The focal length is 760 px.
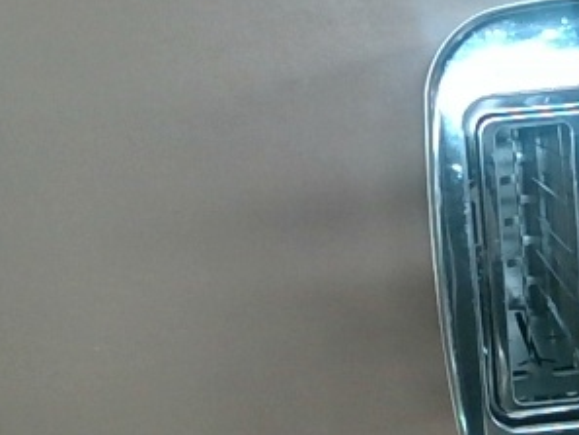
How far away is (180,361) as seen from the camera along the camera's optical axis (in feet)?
1.94

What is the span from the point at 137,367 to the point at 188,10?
265 millimetres

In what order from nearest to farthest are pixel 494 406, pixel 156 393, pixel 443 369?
pixel 494 406
pixel 443 369
pixel 156 393

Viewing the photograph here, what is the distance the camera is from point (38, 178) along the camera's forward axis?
0.58 meters

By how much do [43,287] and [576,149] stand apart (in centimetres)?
41.1

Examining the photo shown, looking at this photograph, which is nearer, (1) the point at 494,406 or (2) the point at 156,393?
(1) the point at 494,406

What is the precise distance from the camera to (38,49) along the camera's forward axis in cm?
56.8

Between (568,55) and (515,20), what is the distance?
1.17 inches

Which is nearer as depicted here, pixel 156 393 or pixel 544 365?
pixel 544 365

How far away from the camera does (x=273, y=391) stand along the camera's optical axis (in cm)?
58.3

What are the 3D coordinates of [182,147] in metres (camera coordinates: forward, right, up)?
(0.563, -0.075, 0.051)

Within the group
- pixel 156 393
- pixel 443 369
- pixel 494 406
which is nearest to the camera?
pixel 494 406

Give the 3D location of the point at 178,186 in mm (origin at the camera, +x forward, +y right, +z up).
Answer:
(568, -78, 23)

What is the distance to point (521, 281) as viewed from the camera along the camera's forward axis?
1.244 feet

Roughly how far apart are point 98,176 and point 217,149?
89mm

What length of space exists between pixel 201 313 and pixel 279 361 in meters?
0.07

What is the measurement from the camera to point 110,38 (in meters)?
0.56

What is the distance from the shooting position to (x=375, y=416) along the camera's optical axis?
574 mm

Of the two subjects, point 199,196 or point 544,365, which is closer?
point 544,365

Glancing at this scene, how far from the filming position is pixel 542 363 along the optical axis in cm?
38.5

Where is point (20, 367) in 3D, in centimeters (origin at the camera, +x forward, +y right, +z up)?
(61.0, -19.7, -11.1)

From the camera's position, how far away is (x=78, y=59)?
0.56m

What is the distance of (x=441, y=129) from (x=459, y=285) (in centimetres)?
7.7
